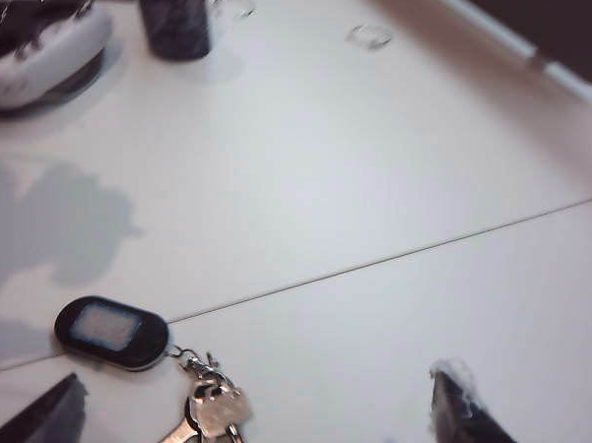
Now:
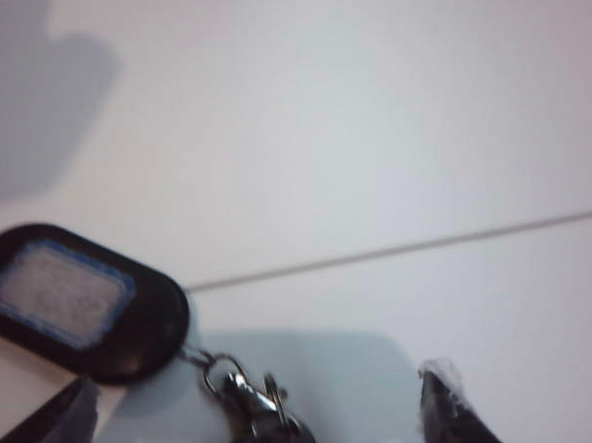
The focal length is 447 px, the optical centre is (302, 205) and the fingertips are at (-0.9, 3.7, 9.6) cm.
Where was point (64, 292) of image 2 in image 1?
[107, 326]
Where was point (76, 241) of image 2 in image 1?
[109, 302]
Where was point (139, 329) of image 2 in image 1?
[144, 339]
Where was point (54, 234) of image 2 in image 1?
[98, 300]
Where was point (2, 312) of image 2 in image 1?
[79, 338]
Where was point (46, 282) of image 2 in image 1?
[97, 322]
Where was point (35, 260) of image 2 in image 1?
[91, 313]
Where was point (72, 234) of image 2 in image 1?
[106, 299]
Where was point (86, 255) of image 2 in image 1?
[115, 308]
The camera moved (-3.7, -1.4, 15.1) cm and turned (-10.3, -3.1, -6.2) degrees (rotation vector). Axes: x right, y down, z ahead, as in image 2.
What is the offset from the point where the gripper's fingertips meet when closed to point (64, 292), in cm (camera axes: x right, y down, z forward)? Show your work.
In image 1: (107, 326)
Lens distortion: small
Corrected for the turn = (107, 326) rotated by (10.3, 3.1, 6.2) degrees = (133, 222)
Disparity in y = 222 − 292 = -70 px
Pixels from centre = 222 − 205 = 17 px
Depth = (focal length × move down − pixels from centre × move ahead) ÷ disparity = (447 × (-1.4) − 17 × 15.1) ÷ (-70) = (-625.8 − 256.7) ÷ (-70) = -882.5 ÷ (-70) = 12.6 cm
Right of the camera = (x − centre x) × depth ÷ focal length = (64 − 302) × 12.6 ÷ 447 = -6.7 cm
Down from the camera = (y − centre y) × depth ÷ focal length = (292 − 205) × 12.6 ÷ 447 = 2.5 cm
Offset = (right, down, depth) − fingertips = (-6.7, 2.5, 12.6) − (-0.9, 3.7, 9.6) = (-5.8, -1.2, 3.0) cm
Between the fingers? no
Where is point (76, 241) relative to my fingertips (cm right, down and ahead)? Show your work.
In image 1: (109, 302)
Lens distortion: small
Corrected for the turn = (109, 302) rotated by (10.3, 3.1, 6.2) degrees = (136, 200)
Disparity in x = 136 − 76 = 60 px
Pixels from centre = 136 − 302 = -166 px
Depth = (focal length × move right − pixels from centre × move ahead) ÷ disparity = (447 × (-3.7) − (-166) × 15.1) ÷ 60 = (-1653.9 − (-2506.6)) ÷ 60 = 852.7 ÷ 60 = 14.2 cm
Right of the camera = (x − centre x) × depth ÷ focal length = (76 − 302) × 14.2 ÷ 447 = -7.2 cm
Down from the camera = (y − centre y) × depth ÷ focal length = (241 − 205) × 14.2 ÷ 447 = 1.1 cm
Offset = (right, down, depth) − fingertips = (-7.2, 1.1, 14.2) − (-0.9, 3.7, 9.6) = (-6.3, -2.6, 4.6) cm
Between the fingers? no
